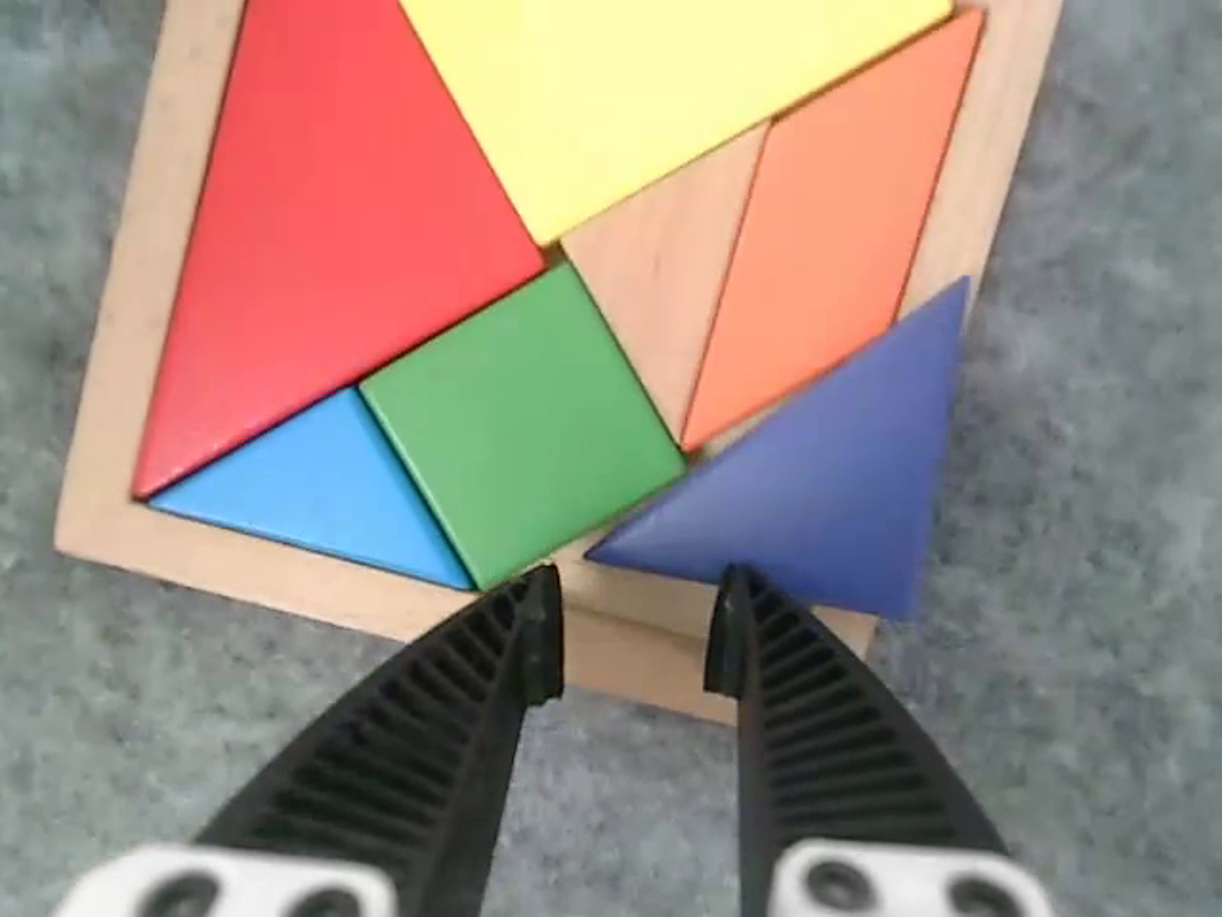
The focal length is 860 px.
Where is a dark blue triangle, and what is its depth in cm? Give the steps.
Location: (821, 480)
Edges: (775, 411), (914, 605)
Size in pixels = √((914 − 775)² + (605 − 411)²) = 239 px
Real size ≈ 3.5 cm
Depth = focal length × real size ÷ size in pixels = 860 × 3.5 ÷ 239 = 12.6 cm
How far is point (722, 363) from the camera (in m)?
0.127
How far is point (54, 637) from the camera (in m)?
0.139
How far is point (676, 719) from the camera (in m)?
0.141
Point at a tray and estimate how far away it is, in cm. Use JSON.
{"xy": [117, 384], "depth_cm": 12.7}
